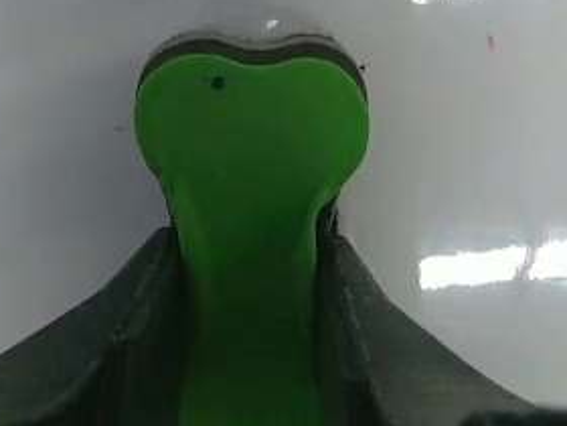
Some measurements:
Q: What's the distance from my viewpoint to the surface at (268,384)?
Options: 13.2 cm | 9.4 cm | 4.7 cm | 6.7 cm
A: 13.2 cm
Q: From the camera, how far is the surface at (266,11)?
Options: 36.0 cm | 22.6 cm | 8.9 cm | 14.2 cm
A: 14.2 cm
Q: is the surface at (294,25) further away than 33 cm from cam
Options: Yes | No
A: No
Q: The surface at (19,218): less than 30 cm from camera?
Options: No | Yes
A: Yes
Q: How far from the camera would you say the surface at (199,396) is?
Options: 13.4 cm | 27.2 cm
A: 13.4 cm
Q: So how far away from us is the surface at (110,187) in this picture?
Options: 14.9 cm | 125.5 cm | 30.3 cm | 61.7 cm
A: 14.9 cm
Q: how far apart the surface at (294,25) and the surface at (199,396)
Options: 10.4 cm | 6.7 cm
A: 6.7 cm
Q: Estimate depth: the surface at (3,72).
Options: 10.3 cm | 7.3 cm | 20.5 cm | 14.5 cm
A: 14.5 cm
